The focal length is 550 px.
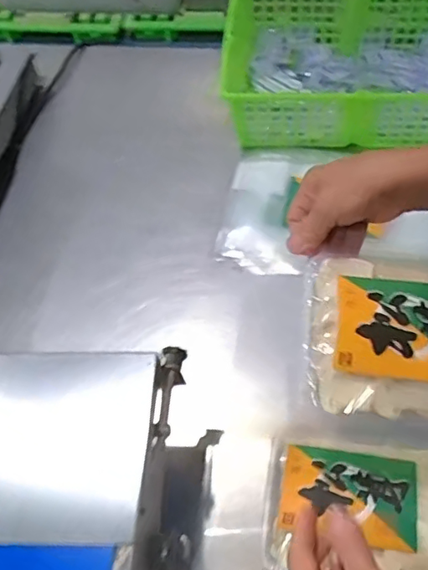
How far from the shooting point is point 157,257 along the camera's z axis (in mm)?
694

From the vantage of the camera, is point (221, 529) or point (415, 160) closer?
point (415, 160)

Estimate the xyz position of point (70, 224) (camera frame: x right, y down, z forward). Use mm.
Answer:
(-182, -77, 733)

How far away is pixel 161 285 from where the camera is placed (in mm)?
678

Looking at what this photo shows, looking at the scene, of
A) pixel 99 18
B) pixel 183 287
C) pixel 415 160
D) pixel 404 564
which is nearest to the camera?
pixel 415 160

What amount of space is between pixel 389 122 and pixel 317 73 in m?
0.150

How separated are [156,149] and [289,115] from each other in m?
0.200

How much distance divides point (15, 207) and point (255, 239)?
1.035ft

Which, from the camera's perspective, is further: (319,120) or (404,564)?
(319,120)

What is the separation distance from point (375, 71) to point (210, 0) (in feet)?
4.232

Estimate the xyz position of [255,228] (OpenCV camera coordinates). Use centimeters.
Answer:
(5.2, -7.0, 68.1)

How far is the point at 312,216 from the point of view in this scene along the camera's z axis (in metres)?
0.433

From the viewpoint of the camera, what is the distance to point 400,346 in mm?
408

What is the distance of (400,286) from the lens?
427mm

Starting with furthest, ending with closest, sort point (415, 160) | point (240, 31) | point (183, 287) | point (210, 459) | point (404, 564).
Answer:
point (240, 31)
point (183, 287)
point (210, 459)
point (404, 564)
point (415, 160)

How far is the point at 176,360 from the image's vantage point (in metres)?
0.477

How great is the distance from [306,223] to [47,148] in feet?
1.574

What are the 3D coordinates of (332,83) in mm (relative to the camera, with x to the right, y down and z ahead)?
(168, -283, 767)

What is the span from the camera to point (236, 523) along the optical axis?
516 mm

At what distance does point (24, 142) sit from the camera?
0.792 metres

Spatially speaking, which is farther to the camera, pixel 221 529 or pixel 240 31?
pixel 240 31

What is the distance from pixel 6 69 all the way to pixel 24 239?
25.1 centimetres

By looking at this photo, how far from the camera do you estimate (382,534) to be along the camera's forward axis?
1.501ft
